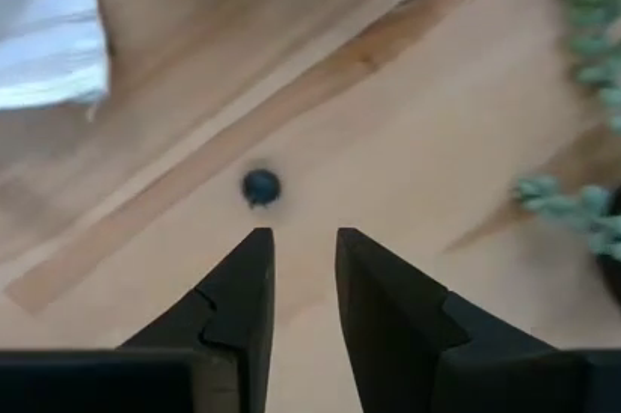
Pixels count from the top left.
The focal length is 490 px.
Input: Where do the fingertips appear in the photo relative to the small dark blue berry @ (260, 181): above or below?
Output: In the photo, the fingertips are below the small dark blue berry @ (260, 181).
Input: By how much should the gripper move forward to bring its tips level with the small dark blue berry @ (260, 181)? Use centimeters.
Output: The small dark blue berry @ (260, 181): 7.5 centimeters.
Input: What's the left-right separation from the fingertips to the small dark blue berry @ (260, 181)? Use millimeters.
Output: Looks like 14 millimeters to the left.
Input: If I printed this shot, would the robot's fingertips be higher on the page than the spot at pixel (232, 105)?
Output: No.
